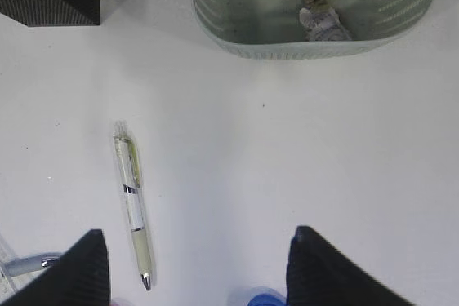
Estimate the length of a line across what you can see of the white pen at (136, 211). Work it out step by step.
Real span ≈ 14.9 cm
Opposite edges: (120, 123), (150, 288)
Apparent span = sqrt((150 - 120)^2 + (288 - 123)^2) = 168 px
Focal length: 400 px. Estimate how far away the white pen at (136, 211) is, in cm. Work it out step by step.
Depth = focal length * real span / apparent span = 400 * 14.9 / 168 = 35.5 cm
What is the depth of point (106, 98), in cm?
36.2
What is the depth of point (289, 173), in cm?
33.7
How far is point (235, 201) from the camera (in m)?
0.345
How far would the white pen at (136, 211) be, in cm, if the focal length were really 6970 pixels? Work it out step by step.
Depth = focal length * real span / apparent span = 6970 * 14.9 / 168 = 618.2 cm
